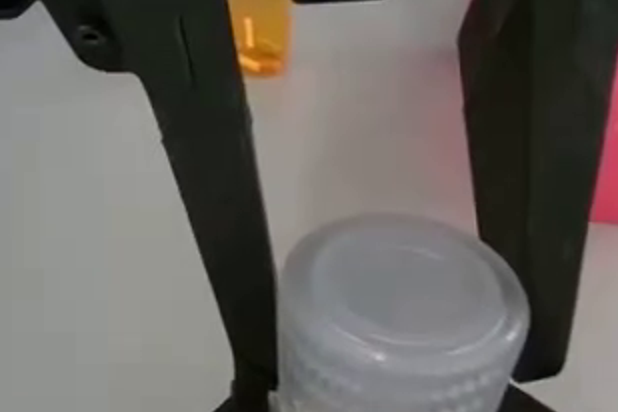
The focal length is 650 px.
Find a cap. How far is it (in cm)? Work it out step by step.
Position in the image: (401, 295)
Endpoints: (280, 327), (521, 349)
Apparent span = sqrt((521 - 280)**2 + (349 - 327)**2) = 242 px
True span ~ 3.1 cm
Distance = focal length * true span / apparent span = 650 * 3.1 / 242 = 8.3 cm
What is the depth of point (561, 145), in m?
0.092
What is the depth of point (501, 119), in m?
0.107
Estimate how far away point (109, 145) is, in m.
0.352
